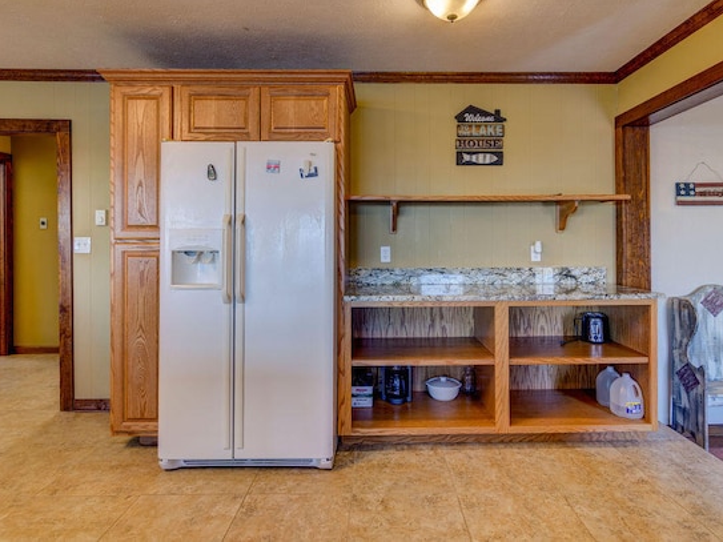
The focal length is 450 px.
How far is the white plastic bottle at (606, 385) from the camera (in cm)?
276.8
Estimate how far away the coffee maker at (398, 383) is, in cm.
280.1
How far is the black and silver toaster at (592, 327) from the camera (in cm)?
283.6
